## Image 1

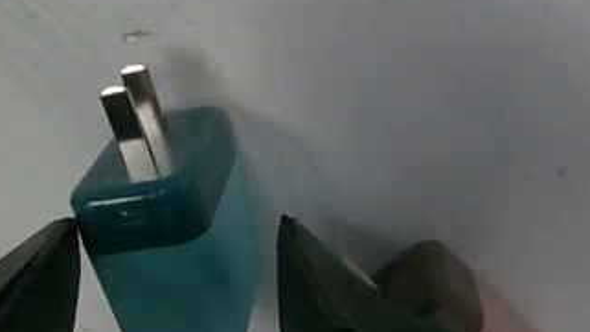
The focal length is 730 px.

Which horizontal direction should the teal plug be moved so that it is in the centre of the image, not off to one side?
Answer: Right.
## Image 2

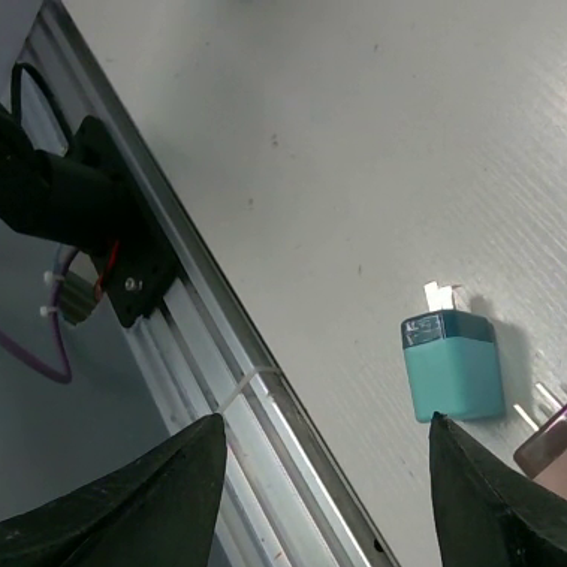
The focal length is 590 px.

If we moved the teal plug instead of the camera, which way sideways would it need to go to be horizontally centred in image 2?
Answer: Left.
